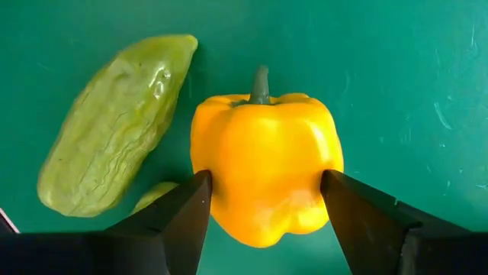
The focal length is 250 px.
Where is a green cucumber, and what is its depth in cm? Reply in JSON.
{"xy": [114, 125], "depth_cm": 11.8}
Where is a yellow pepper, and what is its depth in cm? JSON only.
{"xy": [262, 172], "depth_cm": 9.8}
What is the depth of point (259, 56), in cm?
15.0
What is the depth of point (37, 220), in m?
0.176
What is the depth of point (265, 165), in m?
0.098
